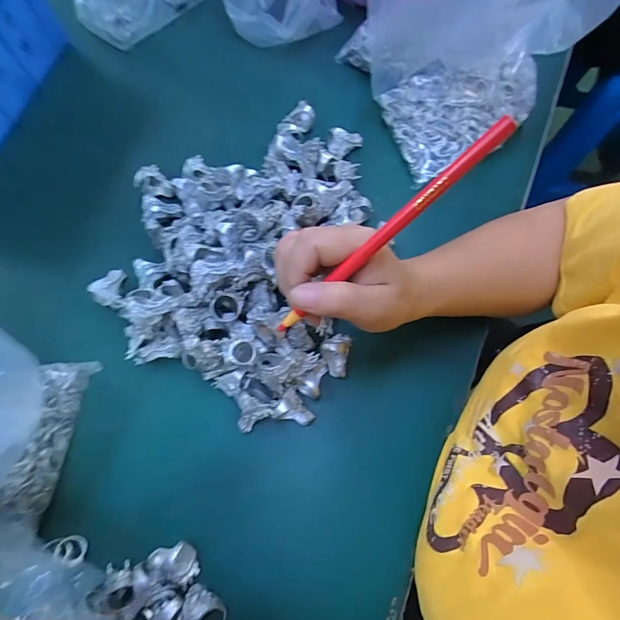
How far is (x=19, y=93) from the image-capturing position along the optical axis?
0.46m

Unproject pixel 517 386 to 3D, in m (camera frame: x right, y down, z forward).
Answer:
(0.148, 0.056, 0.241)

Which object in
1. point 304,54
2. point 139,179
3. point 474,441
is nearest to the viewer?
point 474,441

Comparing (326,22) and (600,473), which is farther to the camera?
(326,22)

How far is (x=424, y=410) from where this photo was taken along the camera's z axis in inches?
12.40

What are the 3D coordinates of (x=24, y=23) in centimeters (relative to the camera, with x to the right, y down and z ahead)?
(-30.6, -30.2, 45.1)

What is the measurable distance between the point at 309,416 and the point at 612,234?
0.860ft

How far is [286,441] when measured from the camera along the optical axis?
0.32 metres

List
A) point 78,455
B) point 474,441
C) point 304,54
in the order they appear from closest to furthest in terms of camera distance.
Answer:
point 474,441 < point 78,455 < point 304,54

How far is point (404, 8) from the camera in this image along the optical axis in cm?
39.9

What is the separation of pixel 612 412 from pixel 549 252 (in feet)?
0.52

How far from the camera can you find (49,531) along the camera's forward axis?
0.29 metres

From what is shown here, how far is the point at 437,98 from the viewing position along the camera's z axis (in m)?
0.41

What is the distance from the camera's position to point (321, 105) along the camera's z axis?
1.499 feet

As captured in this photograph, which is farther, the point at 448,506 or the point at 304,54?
the point at 304,54

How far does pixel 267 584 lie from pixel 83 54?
0.64 m

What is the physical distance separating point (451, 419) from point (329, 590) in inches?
7.01

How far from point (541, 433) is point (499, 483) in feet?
0.14

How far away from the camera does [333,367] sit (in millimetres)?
327

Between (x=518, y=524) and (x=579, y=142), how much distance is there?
988 mm

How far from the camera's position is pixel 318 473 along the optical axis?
31.0 cm

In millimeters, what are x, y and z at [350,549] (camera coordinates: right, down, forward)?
(36, 209, 284)

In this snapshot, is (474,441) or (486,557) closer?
(486,557)
